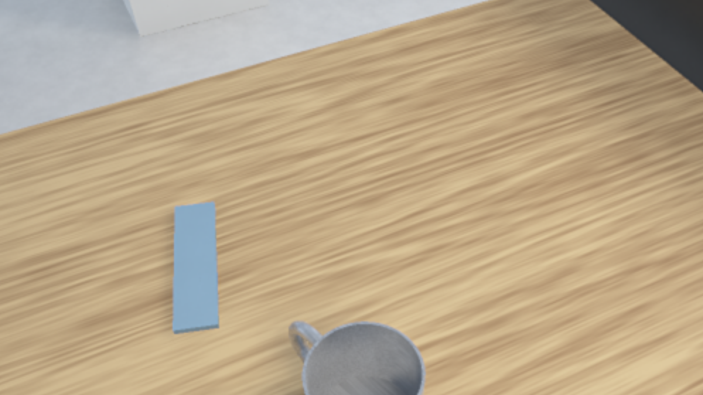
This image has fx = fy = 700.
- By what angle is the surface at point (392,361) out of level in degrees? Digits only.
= 88
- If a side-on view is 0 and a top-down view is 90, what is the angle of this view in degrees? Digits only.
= 46
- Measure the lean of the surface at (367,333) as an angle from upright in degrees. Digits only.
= 0
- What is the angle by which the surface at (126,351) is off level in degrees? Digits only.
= 0
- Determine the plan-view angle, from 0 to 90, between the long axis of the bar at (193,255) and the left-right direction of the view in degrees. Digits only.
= 82
